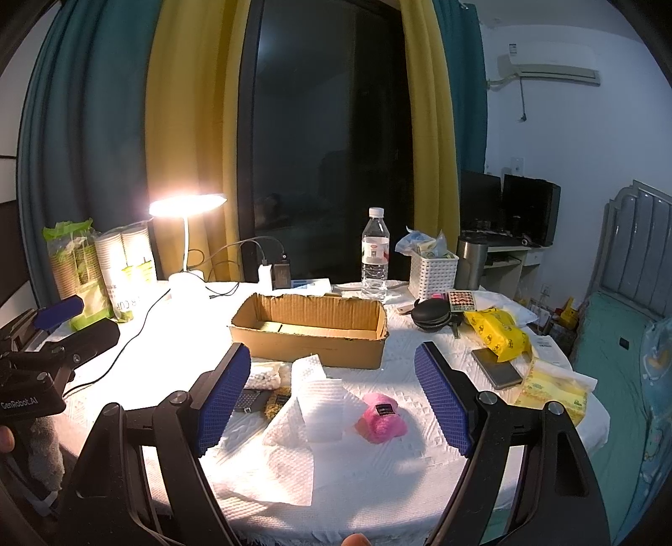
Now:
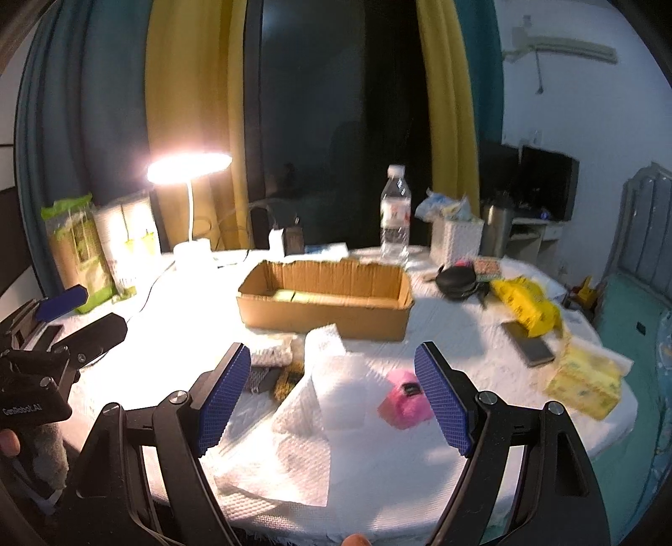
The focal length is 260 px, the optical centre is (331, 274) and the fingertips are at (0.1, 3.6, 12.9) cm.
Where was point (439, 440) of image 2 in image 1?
[410, 452]
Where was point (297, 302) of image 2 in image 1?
[284, 333]
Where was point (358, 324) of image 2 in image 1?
[337, 354]
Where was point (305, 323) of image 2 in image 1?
[291, 353]
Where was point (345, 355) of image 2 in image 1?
[326, 381]
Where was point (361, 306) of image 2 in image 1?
[342, 337]
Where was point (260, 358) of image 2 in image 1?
[252, 382]
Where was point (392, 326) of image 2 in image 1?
[368, 356]
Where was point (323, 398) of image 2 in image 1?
[307, 416]
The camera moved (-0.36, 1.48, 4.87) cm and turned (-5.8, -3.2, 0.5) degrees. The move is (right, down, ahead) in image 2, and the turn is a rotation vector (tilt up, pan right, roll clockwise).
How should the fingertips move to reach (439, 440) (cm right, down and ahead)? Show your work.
Match in image 1: (410, 452)
Lens distortion: too large to triangulate
Depth by eye ≈ 21.7 cm
Right of the camera ≈ 11.5 cm
Down from the camera ≈ 17.6 cm
From the fingertips = (right, down, depth) − fingertips = (11.5, 17.6, 21.7) − (0.1, 3.6, 12.9) = (11.4, 14.0, 8.8) cm
Would the fingertips close on that exact spot? no
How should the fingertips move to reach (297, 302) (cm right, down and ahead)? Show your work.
Match in image 1: (284, 333)
Lens distortion: small
Corrected for the turn = (284, 333) rotated by (5.8, 3.2, -0.5) degrees = (300, 306)
Parallax in y = 306 − 302 = 4 px, too small to triangulate
Depth by eye ≈ 34.7 cm
Right of the camera = (x − centre x) × depth / focal length = (297 − 331) × 34.7 / 260 = -4.5 cm
Down from the camera = (y − centre y) × depth / focal length = (302 − 274) × 34.7 / 260 = 3.7 cm
From the fingertips = (right, down, depth) − fingertips = (-4.5, 3.7, 34.7) − (0.1, 3.6, 12.9) = (-4.6, 0.1, 21.8) cm
Would the fingertips close on that exact spot? no
